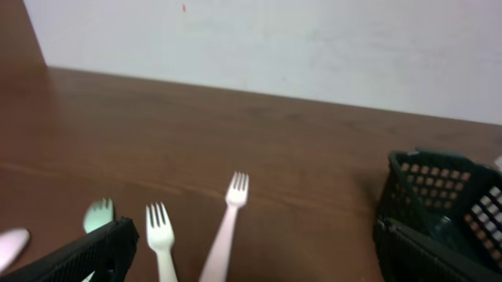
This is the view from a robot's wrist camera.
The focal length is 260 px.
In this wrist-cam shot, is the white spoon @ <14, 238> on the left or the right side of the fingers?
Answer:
left
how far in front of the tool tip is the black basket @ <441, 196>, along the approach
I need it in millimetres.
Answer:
roughly 184 millimetres
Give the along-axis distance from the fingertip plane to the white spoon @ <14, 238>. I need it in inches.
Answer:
roughly 4.4 inches
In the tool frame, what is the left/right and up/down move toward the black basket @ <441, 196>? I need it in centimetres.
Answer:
23.8 centimetres right, 12.9 centimetres down
